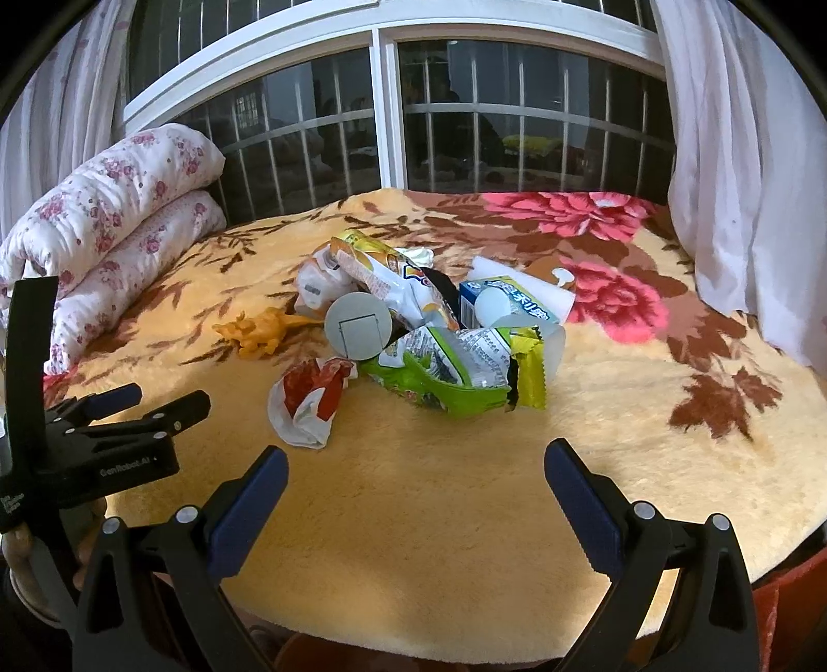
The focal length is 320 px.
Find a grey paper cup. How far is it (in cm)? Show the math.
Location: (356, 331)
Edges: (324, 331), (392, 322)
Apparent span = sqrt((392 - 324)^2 + (331 - 322)^2) = 69 px
True span: about 4.9 cm
Depth = focal length * true span / apparent span = 320 * 4.9 / 69 = 22.7 cm
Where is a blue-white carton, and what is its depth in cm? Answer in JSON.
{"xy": [511, 305], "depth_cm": 25.1}
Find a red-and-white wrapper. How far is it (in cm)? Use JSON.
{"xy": [309, 398], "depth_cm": 17.4}
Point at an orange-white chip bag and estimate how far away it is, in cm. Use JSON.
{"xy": [392, 274], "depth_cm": 23.9}
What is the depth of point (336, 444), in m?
0.18
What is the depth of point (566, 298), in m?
0.28
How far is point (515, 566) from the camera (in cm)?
12.3
